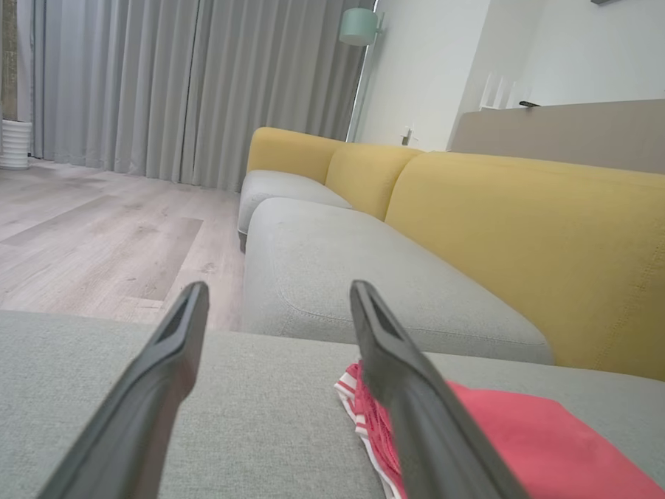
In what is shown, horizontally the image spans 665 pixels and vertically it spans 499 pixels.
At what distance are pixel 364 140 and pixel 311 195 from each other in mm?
1487

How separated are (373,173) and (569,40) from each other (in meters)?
0.956

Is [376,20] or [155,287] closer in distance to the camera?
[155,287]

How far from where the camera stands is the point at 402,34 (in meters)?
2.750

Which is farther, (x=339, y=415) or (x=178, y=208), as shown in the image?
(x=178, y=208)

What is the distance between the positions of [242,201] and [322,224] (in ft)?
3.105

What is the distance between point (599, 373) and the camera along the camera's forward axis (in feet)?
1.879

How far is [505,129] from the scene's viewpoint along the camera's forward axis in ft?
5.128

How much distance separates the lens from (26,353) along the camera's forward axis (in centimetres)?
27.7

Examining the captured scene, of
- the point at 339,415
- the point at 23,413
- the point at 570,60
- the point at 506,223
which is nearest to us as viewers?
the point at 23,413

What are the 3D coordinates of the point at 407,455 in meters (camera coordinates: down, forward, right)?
(0.039, 0.069, 0.014)

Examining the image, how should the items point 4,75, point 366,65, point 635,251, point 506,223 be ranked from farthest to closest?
point 366,65, point 4,75, point 506,223, point 635,251

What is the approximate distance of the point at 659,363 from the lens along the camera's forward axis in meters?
0.719

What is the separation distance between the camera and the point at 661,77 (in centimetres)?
125.9

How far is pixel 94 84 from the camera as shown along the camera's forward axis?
2.993m

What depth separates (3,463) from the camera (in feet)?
0.585

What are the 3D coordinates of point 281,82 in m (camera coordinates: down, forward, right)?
(-1.576, 3.407, -0.483)

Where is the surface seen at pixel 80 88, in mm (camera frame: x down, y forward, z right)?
(-1476, 2966, -2269)

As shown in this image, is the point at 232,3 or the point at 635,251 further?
the point at 232,3

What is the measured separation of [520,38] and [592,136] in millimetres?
936

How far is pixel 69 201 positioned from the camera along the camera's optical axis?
1961 mm

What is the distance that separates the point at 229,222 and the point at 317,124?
1.712m

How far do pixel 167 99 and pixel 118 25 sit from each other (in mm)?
717
